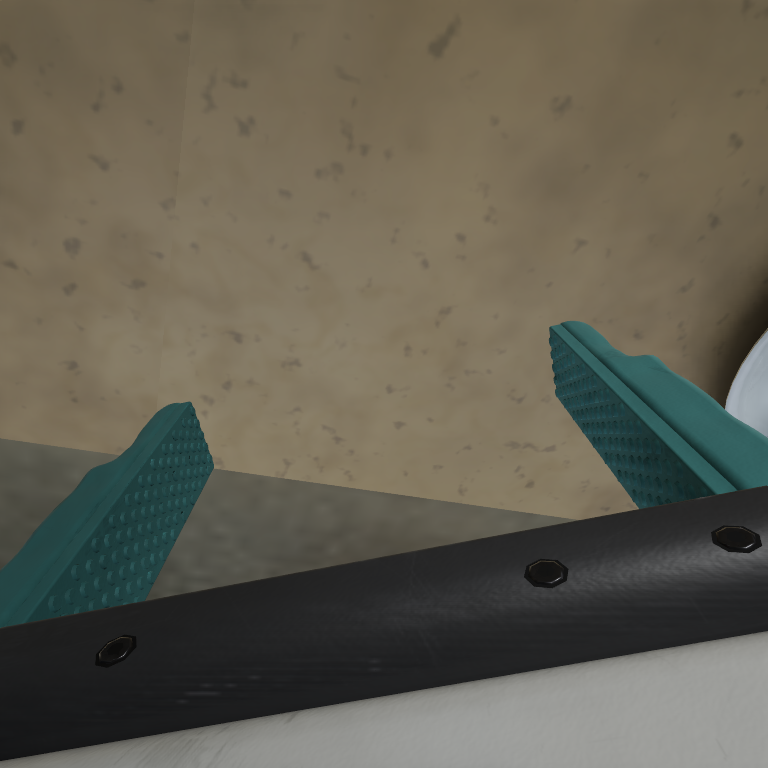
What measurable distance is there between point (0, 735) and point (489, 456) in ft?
1.18

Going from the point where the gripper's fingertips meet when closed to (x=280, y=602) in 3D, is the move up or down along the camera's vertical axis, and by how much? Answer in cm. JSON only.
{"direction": "down", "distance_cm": 2.1}

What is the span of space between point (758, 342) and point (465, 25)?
0.746 ft

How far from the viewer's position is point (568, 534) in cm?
7.1

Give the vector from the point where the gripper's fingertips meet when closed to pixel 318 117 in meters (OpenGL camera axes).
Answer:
(-0.025, 0.119, -0.070)

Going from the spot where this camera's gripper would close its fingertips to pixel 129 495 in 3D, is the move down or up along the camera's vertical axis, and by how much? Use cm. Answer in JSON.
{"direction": "down", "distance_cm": 2.1}

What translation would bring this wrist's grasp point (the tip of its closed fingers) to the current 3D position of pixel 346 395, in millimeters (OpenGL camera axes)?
(-20, -2, -172)

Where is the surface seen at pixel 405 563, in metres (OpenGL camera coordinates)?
(0.003, -0.022, -0.073)

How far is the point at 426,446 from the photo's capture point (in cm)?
39.1

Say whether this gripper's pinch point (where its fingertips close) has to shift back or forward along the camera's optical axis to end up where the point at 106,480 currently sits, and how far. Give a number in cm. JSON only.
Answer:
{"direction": "back", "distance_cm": 4.5}

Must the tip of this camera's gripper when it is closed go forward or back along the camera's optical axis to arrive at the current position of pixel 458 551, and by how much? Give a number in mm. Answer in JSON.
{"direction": "back", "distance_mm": 113}

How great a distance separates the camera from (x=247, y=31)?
23.3 cm

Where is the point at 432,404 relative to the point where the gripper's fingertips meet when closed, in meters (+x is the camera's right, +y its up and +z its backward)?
(0.033, -0.008, -0.182)

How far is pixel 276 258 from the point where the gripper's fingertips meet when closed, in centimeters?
13.9

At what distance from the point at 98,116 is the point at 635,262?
10.40 inches

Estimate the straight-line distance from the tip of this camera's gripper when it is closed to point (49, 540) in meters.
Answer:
0.10

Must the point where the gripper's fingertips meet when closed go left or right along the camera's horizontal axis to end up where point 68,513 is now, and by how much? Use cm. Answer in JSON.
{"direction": "left", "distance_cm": 6.5}

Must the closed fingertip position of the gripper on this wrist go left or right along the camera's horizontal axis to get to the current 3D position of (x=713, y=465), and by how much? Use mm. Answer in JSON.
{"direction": "right", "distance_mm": 56}

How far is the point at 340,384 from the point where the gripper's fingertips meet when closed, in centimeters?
16.7

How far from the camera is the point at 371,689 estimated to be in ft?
0.19
